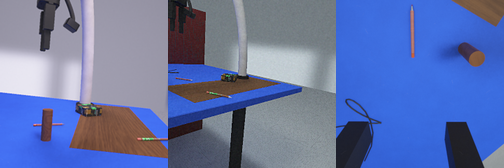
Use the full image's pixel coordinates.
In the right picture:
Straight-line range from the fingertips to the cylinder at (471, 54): 0.177 meters.
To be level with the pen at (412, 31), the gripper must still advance 0.223 meters.
